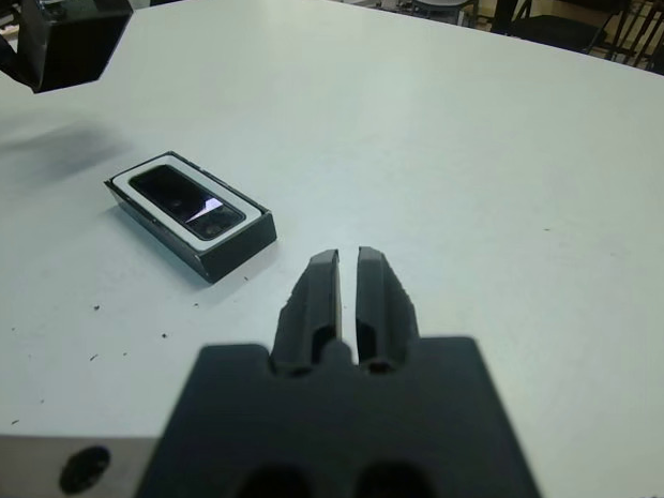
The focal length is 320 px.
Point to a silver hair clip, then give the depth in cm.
no silver hair clip visible
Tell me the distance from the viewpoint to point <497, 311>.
roughly 15.9 centimeters
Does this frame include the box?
yes
